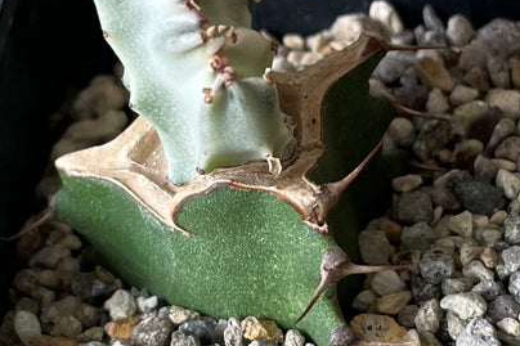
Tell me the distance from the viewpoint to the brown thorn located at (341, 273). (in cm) 20.2
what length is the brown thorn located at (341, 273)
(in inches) 0.5
